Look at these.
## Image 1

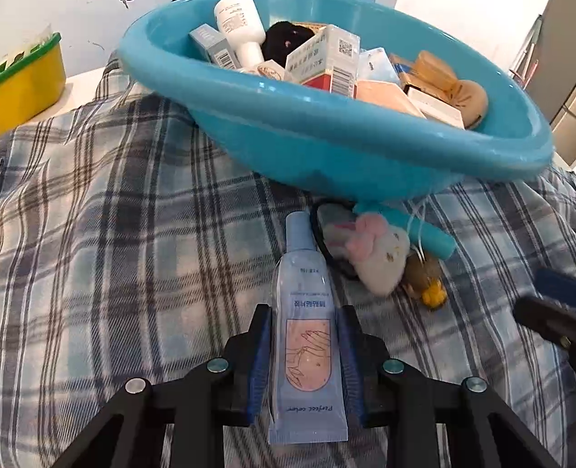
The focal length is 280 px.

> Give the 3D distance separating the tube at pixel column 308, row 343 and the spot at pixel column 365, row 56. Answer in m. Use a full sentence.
The distance separating the tube at pixel column 308, row 343 and the spot at pixel column 365, row 56 is roughly 0.247 m.
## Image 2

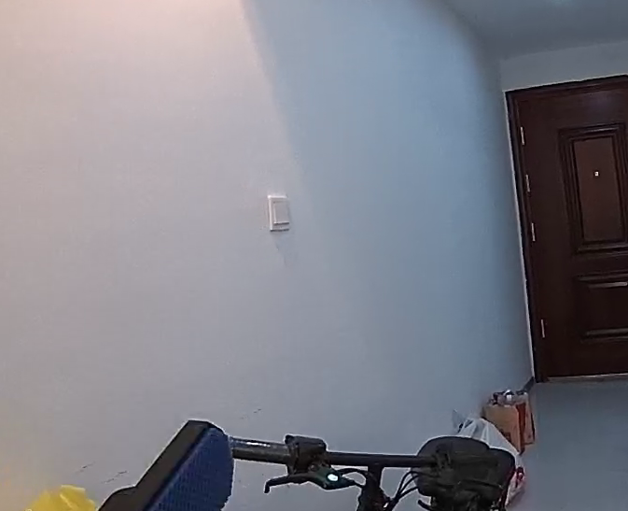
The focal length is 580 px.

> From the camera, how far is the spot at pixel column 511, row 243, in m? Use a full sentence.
The spot at pixel column 511, row 243 has a depth from the camera of 3.712 m.
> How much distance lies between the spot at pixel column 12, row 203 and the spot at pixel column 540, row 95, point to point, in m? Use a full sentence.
The spot at pixel column 540, row 95 lies at a distance from the spot at pixel column 12, row 203 of about 3.812 m.
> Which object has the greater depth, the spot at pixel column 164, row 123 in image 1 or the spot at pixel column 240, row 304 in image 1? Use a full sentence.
When the spot at pixel column 164, row 123 in image 1 and the spot at pixel column 240, row 304 in image 1 are compared by camera distance, the farther is the spot at pixel column 164, row 123 in image 1.
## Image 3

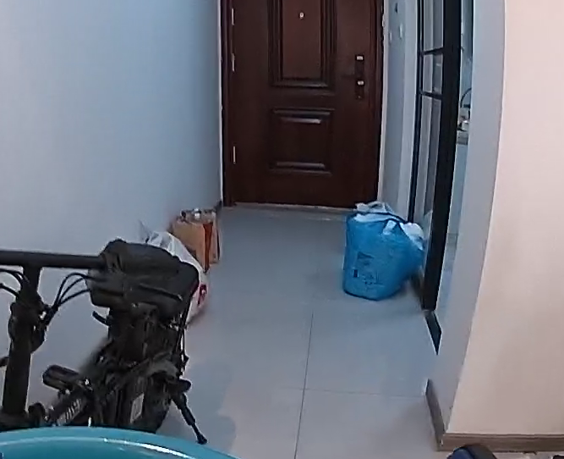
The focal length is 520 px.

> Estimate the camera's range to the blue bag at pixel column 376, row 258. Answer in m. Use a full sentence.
Measured from the camera, the blue bag at pixel column 376, row 258 is 2.484 m away.
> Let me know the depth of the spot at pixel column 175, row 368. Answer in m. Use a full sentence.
Looking through the camera, the spot at pixel column 175, row 368 is about 1.396 m away.
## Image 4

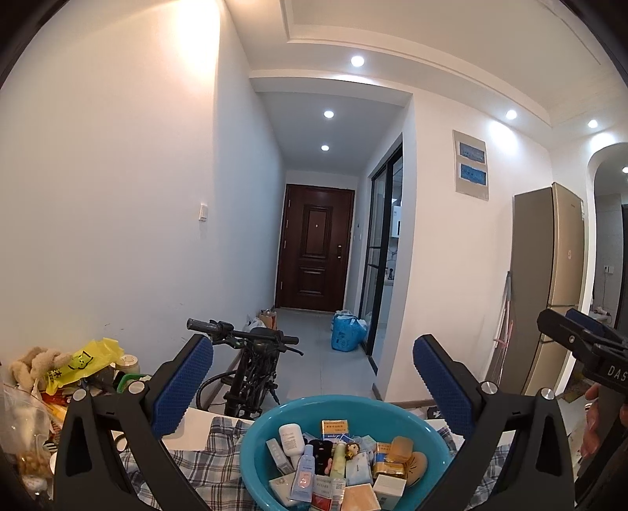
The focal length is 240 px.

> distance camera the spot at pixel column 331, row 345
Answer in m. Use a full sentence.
The depth of the spot at pixel column 331, row 345 is 2.795 m.
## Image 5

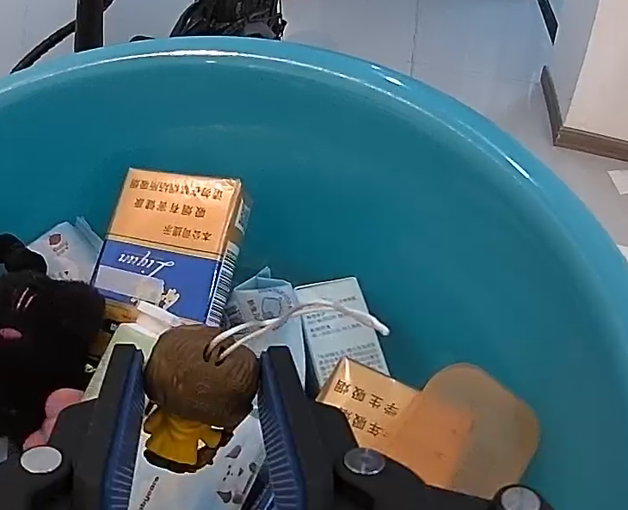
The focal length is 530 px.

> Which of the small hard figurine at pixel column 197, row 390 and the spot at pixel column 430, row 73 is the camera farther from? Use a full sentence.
Of the two, the small hard figurine at pixel column 197, row 390 and the spot at pixel column 430, row 73, the farther is the spot at pixel column 430, row 73.
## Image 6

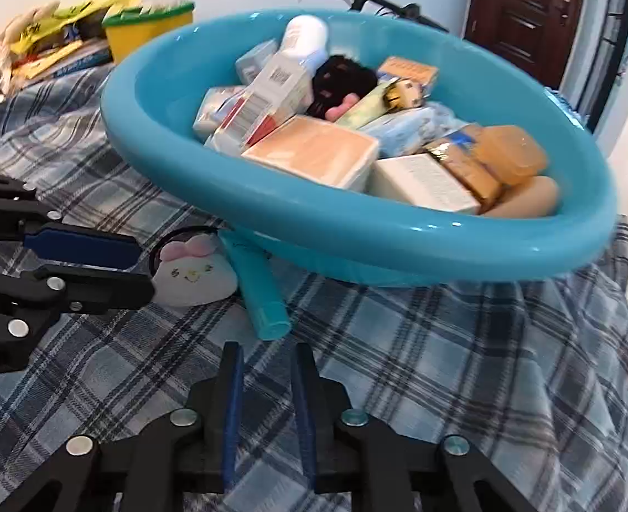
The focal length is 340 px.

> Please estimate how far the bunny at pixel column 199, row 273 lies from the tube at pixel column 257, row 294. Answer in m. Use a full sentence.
As the crow flies, the bunny at pixel column 199, row 273 to the tube at pixel column 257, row 294 is 0.031 m.
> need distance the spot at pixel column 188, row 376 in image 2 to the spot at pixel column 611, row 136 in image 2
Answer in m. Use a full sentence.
Between the spot at pixel column 188, row 376 in image 2 and the spot at pixel column 611, row 136 in image 2, the distance is 3.515 m.
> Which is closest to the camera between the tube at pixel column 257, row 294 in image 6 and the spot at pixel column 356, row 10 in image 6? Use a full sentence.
Between the tube at pixel column 257, row 294 in image 6 and the spot at pixel column 356, row 10 in image 6, the one that comes first in depth is the tube at pixel column 257, row 294 in image 6.
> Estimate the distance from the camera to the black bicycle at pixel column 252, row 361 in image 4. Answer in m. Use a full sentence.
The depth of the black bicycle at pixel column 252, row 361 in image 4 is 0.786 m.
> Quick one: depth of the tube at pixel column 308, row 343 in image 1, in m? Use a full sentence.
The distance from the camera to the tube at pixel column 308, row 343 in image 1 is 0.110 m.
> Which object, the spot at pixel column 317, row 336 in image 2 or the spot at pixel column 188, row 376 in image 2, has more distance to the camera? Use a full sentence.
Seen from the camera, of the spot at pixel column 317, row 336 in image 2 and the spot at pixel column 188, row 376 in image 2 the further one is the spot at pixel column 317, row 336 in image 2.
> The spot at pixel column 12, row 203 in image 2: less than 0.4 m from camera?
no
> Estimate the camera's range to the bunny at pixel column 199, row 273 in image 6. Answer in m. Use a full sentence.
From the lens, the bunny at pixel column 199, row 273 in image 6 is about 0.164 m away.
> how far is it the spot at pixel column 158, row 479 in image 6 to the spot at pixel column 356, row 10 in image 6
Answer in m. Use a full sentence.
Going straight from the spot at pixel column 158, row 479 in image 6 to the spot at pixel column 356, row 10 in image 6 covers 0.803 m.
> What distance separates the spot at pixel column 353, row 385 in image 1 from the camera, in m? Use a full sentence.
The distance from the camera to the spot at pixel column 353, row 385 in image 1 is 0.077 m.
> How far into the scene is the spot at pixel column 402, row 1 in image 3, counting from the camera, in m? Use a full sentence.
From where the picture was taken, the spot at pixel column 402, row 1 in image 3 is about 2.974 m away.
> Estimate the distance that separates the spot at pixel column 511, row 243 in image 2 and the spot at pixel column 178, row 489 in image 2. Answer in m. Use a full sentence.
The vector from the spot at pixel column 511, row 243 in image 2 to the spot at pixel column 178, row 489 in image 2 has a length of 3.861 m.
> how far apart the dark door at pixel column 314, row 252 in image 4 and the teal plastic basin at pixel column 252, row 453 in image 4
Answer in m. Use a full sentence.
Taking depth into account, the dark door at pixel column 314, row 252 in image 4 and the teal plastic basin at pixel column 252, row 453 in image 4 are 3.911 m apart.
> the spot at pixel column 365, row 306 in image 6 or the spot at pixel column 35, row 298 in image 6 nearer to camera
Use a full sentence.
Comparing the spot at pixel column 365, row 306 in image 6 and the spot at pixel column 35, row 298 in image 6, the smaller distance from the camera belongs to the spot at pixel column 35, row 298 in image 6.
